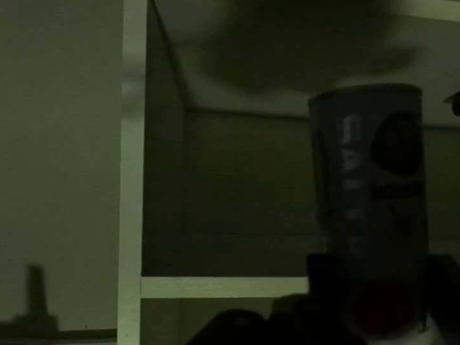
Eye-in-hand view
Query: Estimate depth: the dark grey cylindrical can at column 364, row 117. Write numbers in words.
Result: Fifteen centimetres.
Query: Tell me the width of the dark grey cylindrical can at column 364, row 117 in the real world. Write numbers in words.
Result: Four centimetres.
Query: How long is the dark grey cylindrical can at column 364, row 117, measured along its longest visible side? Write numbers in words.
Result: Eight centimetres.
